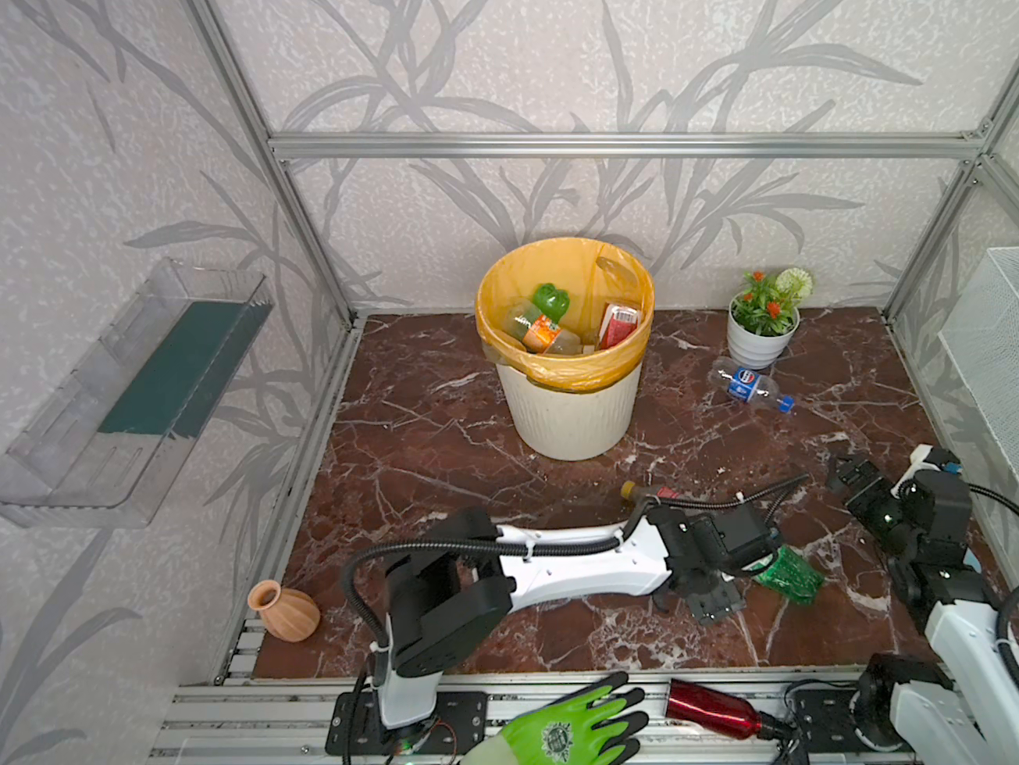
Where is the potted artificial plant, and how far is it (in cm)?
(764, 317), 103.6 cm
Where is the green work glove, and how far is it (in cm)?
(582, 731), 73.1 cm
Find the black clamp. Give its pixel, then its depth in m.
(792, 759), 0.710 m
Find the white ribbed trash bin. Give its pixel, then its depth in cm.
(554, 423), 90.4 cm
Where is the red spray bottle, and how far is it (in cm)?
(692, 703), 72.8 cm
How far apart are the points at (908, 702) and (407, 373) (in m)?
0.94
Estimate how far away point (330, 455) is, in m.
1.01
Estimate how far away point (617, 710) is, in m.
0.75
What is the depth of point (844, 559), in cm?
89.8
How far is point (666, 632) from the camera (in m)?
0.83
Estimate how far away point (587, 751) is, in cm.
71.5
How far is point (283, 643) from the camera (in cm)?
80.0
